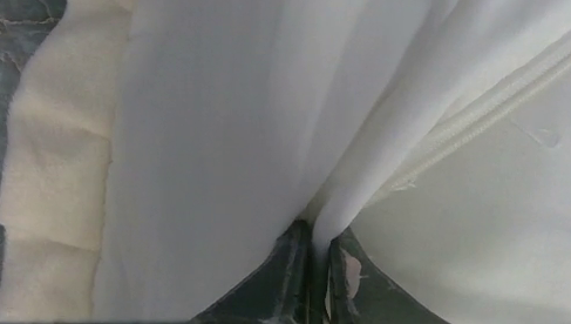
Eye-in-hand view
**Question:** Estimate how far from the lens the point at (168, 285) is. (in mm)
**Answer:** Around 176 mm.

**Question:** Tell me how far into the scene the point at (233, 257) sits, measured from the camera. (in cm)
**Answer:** Around 15.8 cm.

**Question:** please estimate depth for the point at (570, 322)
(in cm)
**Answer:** Around 15.3 cm.

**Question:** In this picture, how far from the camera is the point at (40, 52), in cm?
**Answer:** Around 20.4 cm.

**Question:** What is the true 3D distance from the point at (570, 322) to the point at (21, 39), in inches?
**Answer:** Around 9.0 in.

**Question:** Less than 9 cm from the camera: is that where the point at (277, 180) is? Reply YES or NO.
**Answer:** NO.

